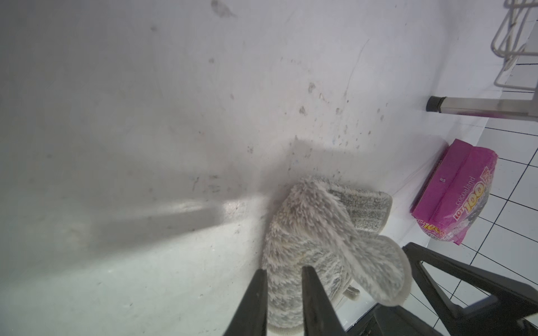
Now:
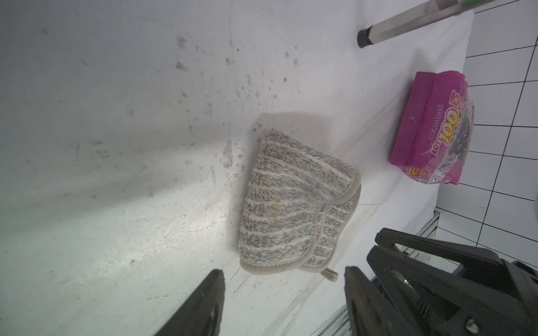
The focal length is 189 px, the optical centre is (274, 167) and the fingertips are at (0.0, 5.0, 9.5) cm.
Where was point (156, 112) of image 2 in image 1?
[269, 152]
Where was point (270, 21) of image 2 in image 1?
[377, 79]
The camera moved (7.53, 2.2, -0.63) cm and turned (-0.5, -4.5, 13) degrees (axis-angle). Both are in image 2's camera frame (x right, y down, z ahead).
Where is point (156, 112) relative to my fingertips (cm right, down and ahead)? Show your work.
Match in image 1: (269, 152)
Lens distortion: small
With the camera's turn undone = (269, 152) rotated by (0.5, 4.5, -13) degrees = (280, 150)
Shift in x = 280 - 156 = 124 px
Pixels from centre = 280 - 274 = 6 px
Depth = (focal length × move right - pixels from centre × move ahead) / shift = (189 × 7.53 - 6 × (-0.63)) / 124 = (1423.17 - (-3.78)) / 124 = 1426.95 / 124 = 11.5 cm
Right of the camera ≈ -7.3 cm
Down from the camera ≈ -3.1 cm
Offset = (right, down, depth) - fingertips = (-7.3, -3.1, 11.5) - (0.0, 5.0, 9.5) = (-7.3, -8.1, 2.0) cm
Is that point where the fingertips would close? no
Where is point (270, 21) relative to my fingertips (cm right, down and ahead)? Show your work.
Match in image 1: (377, 79)
Lens distortion: small
With the camera's turn undone = (377, 79) rotated by (0.5, 4.5, -13) degrees = (373, 49)
Shift in x = 373 - 270 = 103 px
Pixels from centre = 373 - 274 = 99 px
Depth = (focal length × move right - pixels from centre × move ahead) / shift = (189 × 7.53 - 99 × (-0.63)) / 103 = (1423.17 - (-62.37)) / 103 = 1485.54 / 103 = 14.4 cm
Right of the camera ≈ -0.4 cm
Down from the camera ≈ -10.5 cm
Offset = (right, down, depth) - fingertips = (-0.4, -10.5, 14.4) - (0.0, 5.0, 9.5) = (-0.4, -15.5, 4.9) cm
Is that point where the fingertips would close? no
